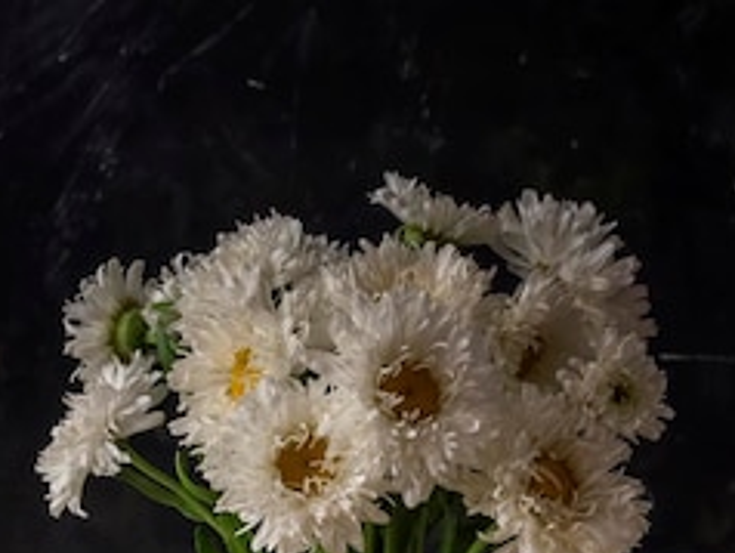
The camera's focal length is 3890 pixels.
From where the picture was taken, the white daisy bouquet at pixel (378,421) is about 60 in away.
